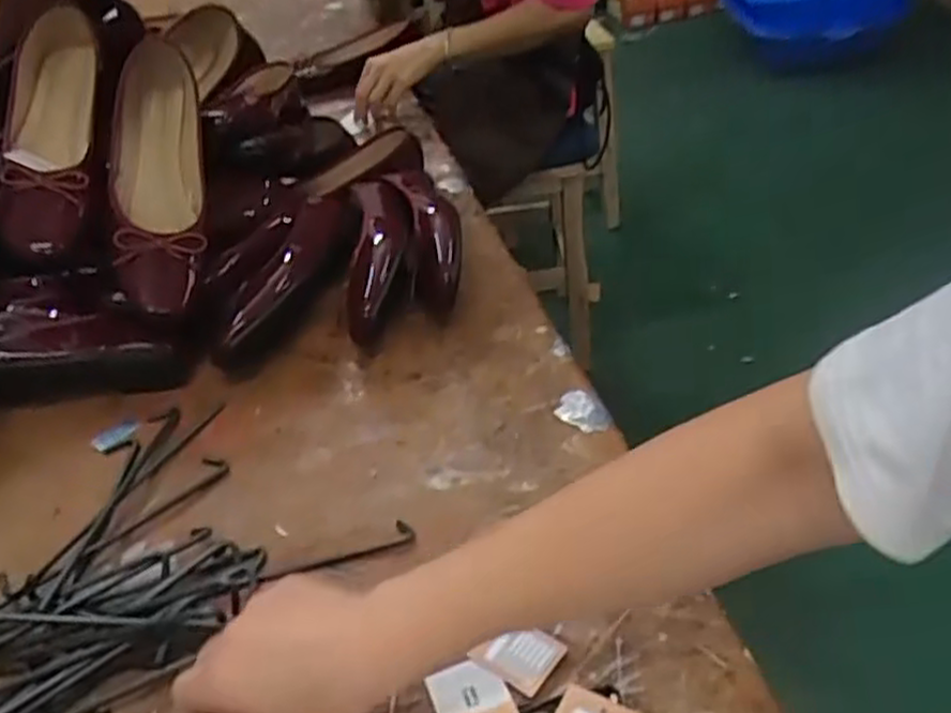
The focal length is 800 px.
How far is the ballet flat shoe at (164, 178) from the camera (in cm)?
69.8
